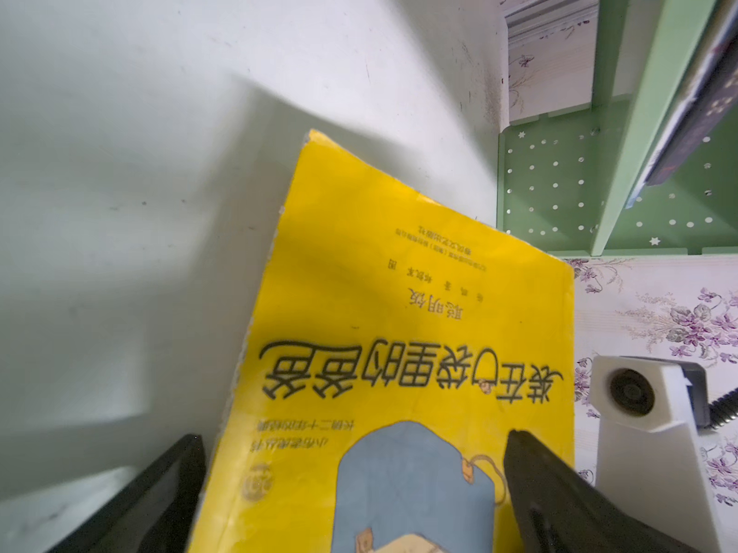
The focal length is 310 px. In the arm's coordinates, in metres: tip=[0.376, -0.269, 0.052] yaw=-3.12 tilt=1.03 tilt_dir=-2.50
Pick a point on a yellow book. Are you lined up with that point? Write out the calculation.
Yellow book: at (408, 344)
Going straight down, the gripper lands at: (347, 449)
Offset right in the picture ≈ 0.027 m
Offset up in the picture ≈ 0.027 m
Picture right, in the arm's axes = (cos(yaw), sin(yaw)) = (cos(-3.12), sin(-3.12)) = (-1.000, -0.022)
Picture up, in the arm's axes = (-sin(yaw), cos(yaw)) = (0.022, -1.000)
Move = offset right × picture right + offset up × picture up = 0.027 × (-1.000, -0.022) + 0.027 × (0.022, -1.000) = (-0.026, -0.028) m
New position = tip + move = (0.376, -0.269) + (-0.026, -0.028) = (0.350, -0.297) m
Distance to move = √((-0.026)² + (-0.028)²) = 0.038 m
Lined up (within 0.02 m)? 0.038 ≥ 0.02, so no
